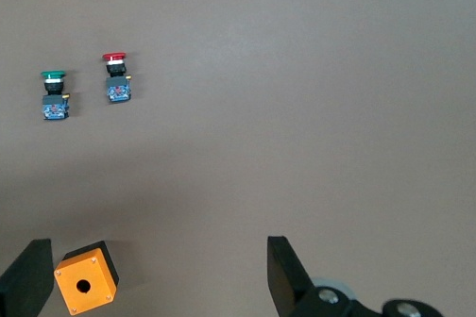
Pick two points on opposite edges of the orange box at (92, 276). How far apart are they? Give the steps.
Real span: about 9.0 cm
Edge pixels: (60, 288), (115, 269)
Span in pixels = sqrt((115 - 60)^2 + (288 - 269)^2) = 58 px
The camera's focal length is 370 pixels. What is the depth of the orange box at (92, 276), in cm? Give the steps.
Depth = focal length * real span / span in pixels = 370 * 9.0 / 58 = 57.4 cm
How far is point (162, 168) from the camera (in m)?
0.618
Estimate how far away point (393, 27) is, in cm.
60.6
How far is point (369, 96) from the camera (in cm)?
61.4
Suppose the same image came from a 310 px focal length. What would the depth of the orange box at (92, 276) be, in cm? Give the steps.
Depth = focal length * real span / span in pixels = 310 * 9.0 / 58 = 48.1 cm
